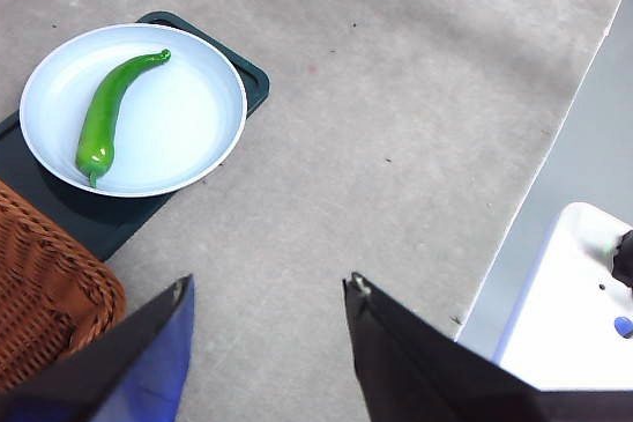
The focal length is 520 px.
Q1. Seen from the wrist camera, if the gripper carried a box over to the pepper at [95, 155], which way would the gripper move, left or right?
[1] left
[2] right
A1. [1]

Q2. Does the wicker basket at [0, 295] come before or after the image centre in a left-to-right scan?
[1] before
[2] after
A2. [1]

